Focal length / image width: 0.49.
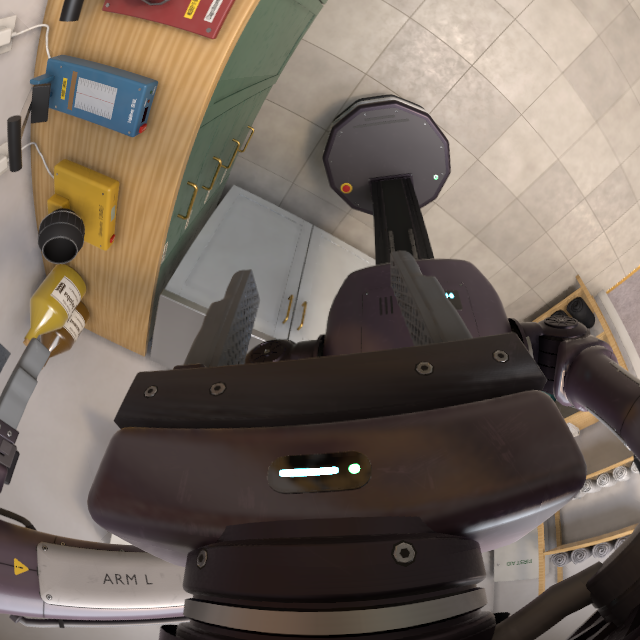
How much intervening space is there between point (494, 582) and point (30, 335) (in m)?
2.930

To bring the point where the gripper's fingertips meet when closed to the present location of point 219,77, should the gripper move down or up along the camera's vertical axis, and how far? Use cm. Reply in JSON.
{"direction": "up", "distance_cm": 43.3}

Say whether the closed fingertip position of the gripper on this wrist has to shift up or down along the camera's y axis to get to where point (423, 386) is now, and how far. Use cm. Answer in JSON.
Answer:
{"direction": "down", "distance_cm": 3.8}

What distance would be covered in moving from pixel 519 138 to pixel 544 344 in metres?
1.332

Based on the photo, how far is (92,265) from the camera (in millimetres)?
829

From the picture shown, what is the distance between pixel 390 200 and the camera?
1.031 metres

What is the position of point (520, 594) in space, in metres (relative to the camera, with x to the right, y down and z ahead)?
(1.347, 1.844, 1.215)

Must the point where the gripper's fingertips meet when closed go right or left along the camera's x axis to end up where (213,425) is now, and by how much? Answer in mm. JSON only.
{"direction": "left", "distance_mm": 26}

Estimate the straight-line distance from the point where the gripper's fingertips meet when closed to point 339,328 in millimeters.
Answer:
308

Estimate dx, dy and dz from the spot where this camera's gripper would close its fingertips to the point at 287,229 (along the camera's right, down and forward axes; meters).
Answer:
(-0.155, -0.406, 1.280)

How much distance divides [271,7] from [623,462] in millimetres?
2216

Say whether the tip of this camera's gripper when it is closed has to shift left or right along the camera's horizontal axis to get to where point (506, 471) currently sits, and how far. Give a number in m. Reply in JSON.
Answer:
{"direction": "right", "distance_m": 0.032}

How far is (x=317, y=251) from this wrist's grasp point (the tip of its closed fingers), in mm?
1332

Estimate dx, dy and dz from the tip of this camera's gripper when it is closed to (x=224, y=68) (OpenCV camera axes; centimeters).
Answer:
(-18.8, -46.8, 29.4)

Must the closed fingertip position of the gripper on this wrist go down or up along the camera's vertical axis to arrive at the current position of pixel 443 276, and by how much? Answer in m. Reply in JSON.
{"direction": "up", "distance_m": 0.045}

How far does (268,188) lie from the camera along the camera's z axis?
152.2cm

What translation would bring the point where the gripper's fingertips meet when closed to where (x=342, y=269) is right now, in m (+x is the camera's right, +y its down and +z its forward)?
(0.107, -0.220, 1.331)

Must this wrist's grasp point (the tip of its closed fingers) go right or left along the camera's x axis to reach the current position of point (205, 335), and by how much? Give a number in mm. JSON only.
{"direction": "left", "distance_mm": 45}

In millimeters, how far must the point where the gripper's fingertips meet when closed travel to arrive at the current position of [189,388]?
102

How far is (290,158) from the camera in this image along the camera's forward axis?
138.4 cm
